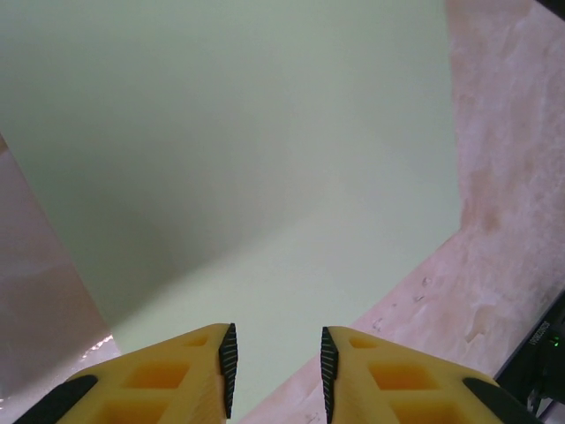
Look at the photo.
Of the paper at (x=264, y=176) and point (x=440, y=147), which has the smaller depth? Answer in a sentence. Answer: The paper at (x=264, y=176) is closer to the camera.
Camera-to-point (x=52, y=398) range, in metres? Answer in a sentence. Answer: It's roughly 0.057 m from the lens.
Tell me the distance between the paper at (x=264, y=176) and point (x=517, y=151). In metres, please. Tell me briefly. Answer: ~0.230 m
